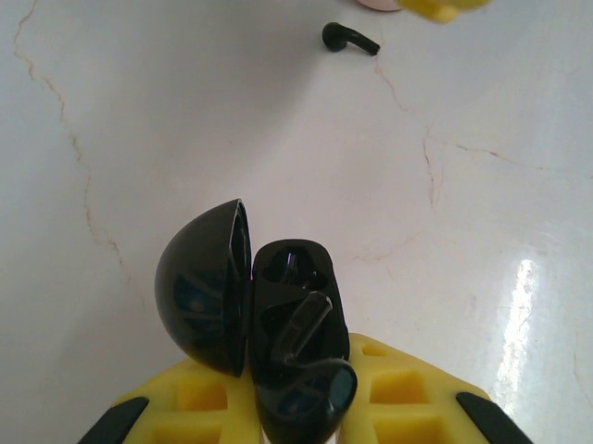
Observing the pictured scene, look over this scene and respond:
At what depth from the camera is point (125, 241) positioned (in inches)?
6.59

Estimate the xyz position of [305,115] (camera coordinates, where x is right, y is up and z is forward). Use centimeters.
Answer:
(0.4, 5.5, 19.1)

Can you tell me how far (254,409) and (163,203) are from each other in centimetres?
13.3

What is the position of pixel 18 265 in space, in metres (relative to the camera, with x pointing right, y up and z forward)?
(-0.126, -0.021, 0.164)

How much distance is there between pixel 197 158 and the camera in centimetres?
18.3

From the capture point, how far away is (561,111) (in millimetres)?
191

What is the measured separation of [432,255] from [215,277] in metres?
0.12

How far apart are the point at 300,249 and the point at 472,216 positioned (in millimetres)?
111

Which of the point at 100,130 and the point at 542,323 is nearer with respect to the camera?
the point at 542,323

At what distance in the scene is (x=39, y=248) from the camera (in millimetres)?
167

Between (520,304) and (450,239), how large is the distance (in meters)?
0.04

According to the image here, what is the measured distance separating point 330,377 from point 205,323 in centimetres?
2.3

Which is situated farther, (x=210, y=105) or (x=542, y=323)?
(x=210, y=105)

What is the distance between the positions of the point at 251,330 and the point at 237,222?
2.8 centimetres

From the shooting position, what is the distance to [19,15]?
21.8 cm

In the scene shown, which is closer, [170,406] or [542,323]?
[170,406]

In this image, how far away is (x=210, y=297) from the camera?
6.4 cm

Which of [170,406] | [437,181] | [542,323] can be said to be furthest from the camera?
[437,181]

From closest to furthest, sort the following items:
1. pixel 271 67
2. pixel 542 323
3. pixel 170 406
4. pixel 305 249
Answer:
pixel 170 406 → pixel 305 249 → pixel 542 323 → pixel 271 67

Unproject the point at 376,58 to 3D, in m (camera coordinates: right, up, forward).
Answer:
(0.045, 0.091, 0.204)

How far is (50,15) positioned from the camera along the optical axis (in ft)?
0.72

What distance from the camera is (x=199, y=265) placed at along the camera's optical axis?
7.0cm

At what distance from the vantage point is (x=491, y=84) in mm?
197
